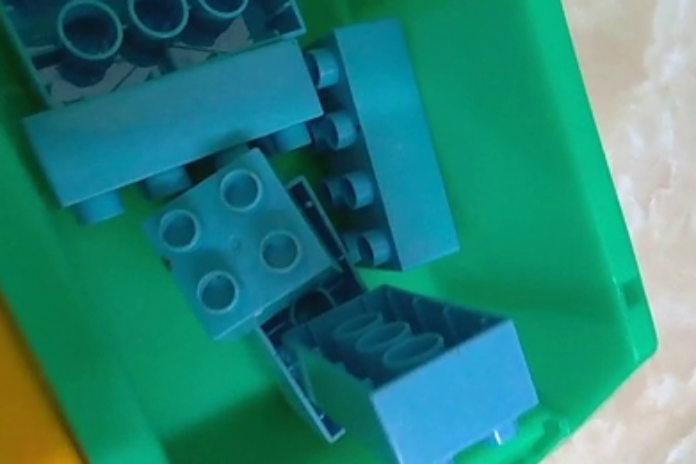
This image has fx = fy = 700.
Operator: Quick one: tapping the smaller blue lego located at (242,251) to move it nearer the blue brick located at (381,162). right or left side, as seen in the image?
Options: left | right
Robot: left
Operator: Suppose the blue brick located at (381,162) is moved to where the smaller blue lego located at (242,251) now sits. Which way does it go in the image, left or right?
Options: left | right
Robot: left
